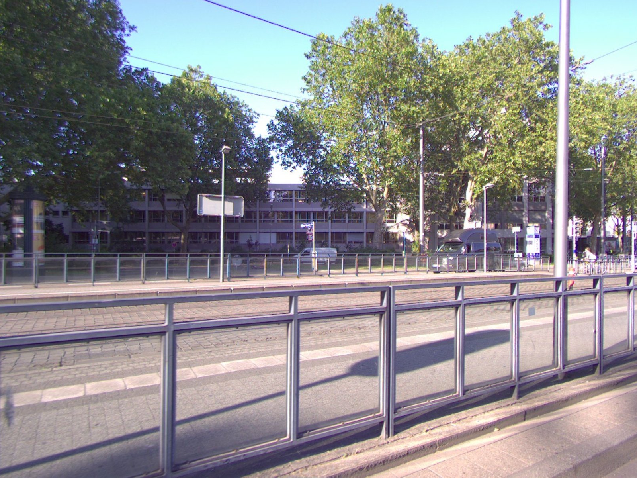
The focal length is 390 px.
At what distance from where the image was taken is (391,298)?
1134cm

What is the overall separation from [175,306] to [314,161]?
29.4 metres

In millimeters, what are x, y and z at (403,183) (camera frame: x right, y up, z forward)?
(8221, 5240, 38547)

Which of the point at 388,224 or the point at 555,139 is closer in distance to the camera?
the point at 555,139

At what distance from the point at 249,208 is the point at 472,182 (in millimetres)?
34776

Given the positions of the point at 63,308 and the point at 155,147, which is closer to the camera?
the point at 63,308

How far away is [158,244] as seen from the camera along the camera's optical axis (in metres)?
55.7

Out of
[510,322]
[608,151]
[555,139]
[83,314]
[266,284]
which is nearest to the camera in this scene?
[555,139]

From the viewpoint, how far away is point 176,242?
5828cm

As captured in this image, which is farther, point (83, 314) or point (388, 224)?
point (388, 224)

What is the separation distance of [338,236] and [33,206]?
4437 cm

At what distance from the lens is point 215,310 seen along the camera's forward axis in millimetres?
9058

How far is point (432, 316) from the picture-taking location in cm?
861

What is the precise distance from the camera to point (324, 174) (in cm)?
3890

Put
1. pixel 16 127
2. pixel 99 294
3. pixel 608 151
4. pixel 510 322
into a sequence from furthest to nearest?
pixel 608 151
pixel 16 127
pixel 99 294
pixel 510 322

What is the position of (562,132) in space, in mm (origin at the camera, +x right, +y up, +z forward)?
(2393, 1003, 3932)

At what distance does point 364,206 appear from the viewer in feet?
200

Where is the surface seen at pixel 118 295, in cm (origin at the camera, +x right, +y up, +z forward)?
(-497, -135, 956)

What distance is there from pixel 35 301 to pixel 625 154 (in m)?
57.5

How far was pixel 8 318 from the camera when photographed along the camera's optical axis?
24.9 ft

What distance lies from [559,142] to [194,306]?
315 inches

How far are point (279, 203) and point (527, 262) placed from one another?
38886mm

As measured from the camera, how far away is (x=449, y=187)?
46137 millimetres
